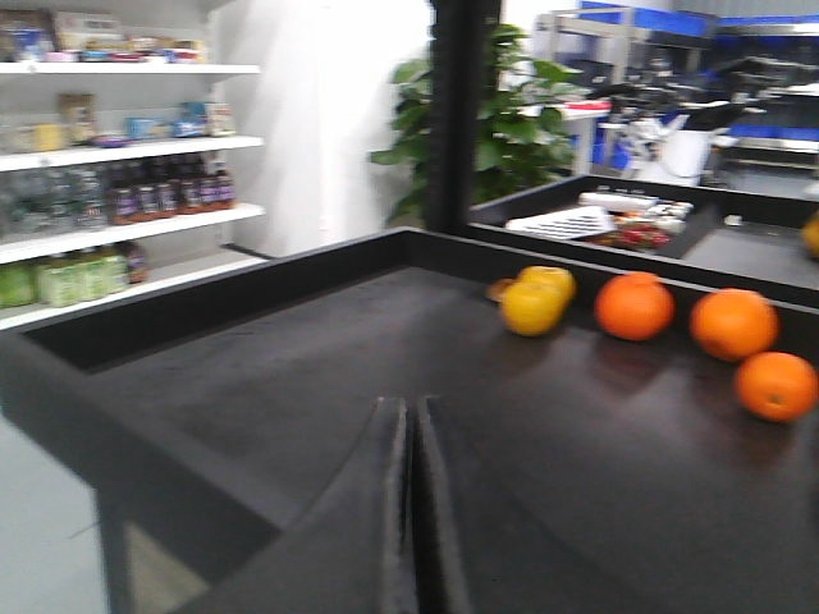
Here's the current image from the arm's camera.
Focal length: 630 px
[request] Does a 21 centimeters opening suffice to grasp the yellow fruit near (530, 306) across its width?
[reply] yep
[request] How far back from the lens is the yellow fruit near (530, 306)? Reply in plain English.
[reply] About 87.2 centimeters from the camera.
